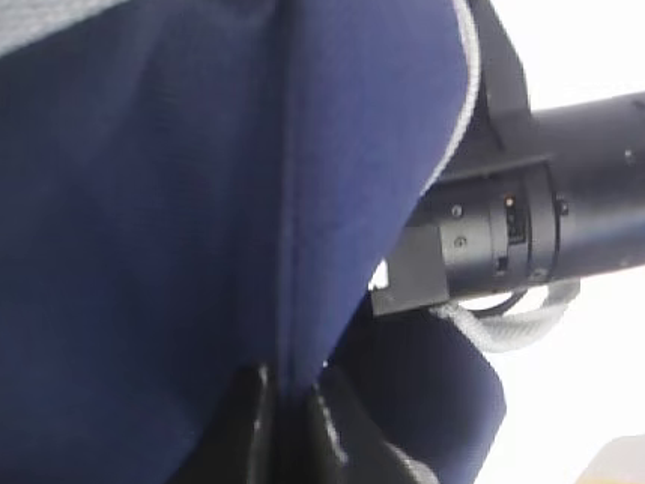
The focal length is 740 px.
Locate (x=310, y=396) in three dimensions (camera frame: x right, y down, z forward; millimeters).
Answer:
(-2, 21, 104)

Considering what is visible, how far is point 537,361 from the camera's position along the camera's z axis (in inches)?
17.14

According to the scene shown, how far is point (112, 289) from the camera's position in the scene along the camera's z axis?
0.421 feet

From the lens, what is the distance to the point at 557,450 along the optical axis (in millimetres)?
436

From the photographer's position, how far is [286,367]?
11.4 centimetres

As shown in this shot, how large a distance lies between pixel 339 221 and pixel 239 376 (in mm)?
28

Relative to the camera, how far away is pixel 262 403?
101 mm

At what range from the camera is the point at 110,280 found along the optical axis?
0.421 ft

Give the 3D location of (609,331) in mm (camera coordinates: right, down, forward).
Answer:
(179, 56, 480)

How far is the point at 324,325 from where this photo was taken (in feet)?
0.37

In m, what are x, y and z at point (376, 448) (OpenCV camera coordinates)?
(0.007, 0.025, 0.092)

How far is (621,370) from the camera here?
482 millimetres

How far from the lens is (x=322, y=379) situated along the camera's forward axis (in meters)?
0.11
